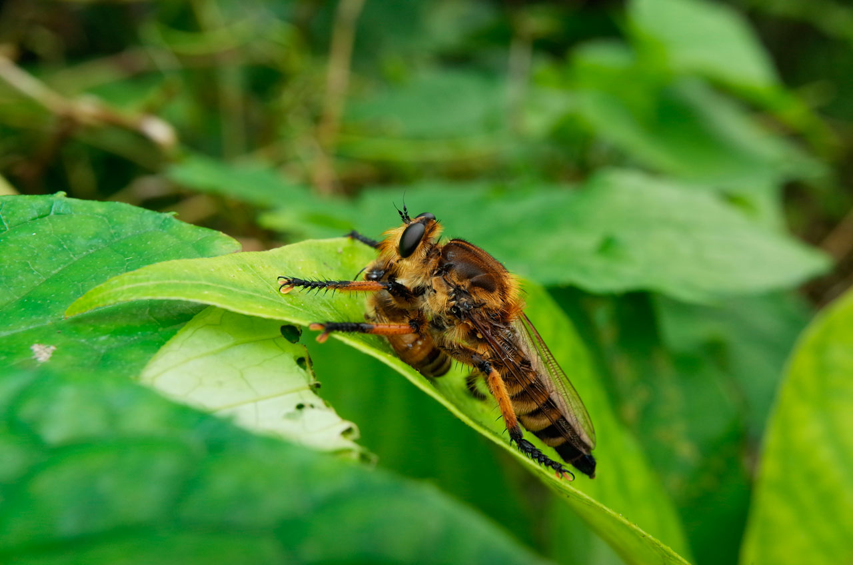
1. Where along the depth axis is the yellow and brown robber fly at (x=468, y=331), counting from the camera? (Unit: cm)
7.4 cm, roughly.
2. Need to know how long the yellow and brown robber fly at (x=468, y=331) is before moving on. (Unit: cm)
It's about 2.7 cm long.
